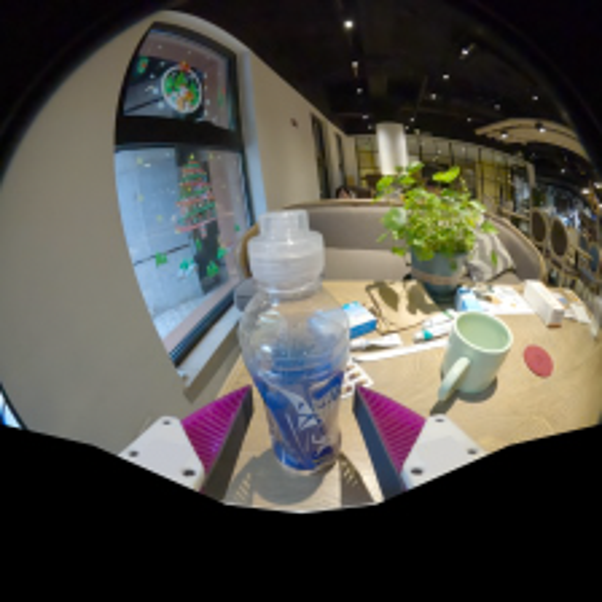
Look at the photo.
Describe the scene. A clear plastic bottle with a blue label stands on a wooden table between two purple gripper fingers. Also on the table are a pale green mug, a leafy plant in a pot and various small items. Behind it are a padded seat and a dark ceiling with small lights, with a decorated window to the left.
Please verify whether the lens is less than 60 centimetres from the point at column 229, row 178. no
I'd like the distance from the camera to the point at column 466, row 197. 36.6 centimetres
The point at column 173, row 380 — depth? 73.7 centimetres
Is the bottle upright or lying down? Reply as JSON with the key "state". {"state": "upright"}
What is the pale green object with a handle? It is a mug.
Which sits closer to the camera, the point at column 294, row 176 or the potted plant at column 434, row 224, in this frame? the potted plant at column 434, row 224
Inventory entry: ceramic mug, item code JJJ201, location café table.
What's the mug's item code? JJJ201
